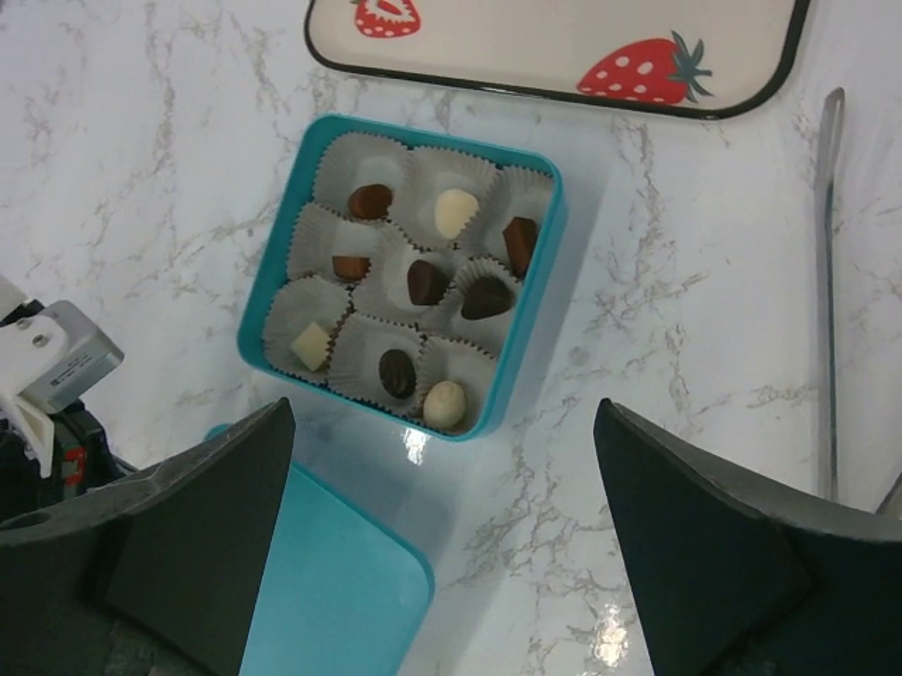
Input: How far is the fingertip position from the rounded brown chocolate at (396,366)?
A. 0.082 m
B. 0.118 m
C. 0.170 m
D. 0.245 m
Output: D
Input: In the left-right direction, how far is the white strawberry-printed tray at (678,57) from the fingers?
A. left by 0.160 m
B. right by 0.160 m
Output: B
Input: Is the teal box at (327,127) sitting left or right of the fingertips?
A. left
B. right
Output: A
Input: How far must I push the gripper forward so the fingertips line up with the white strawberry-printed tray?
A. 1.729 m
B. 0.967 m
C. 0.541 m
D. 0.303 m
Output: D
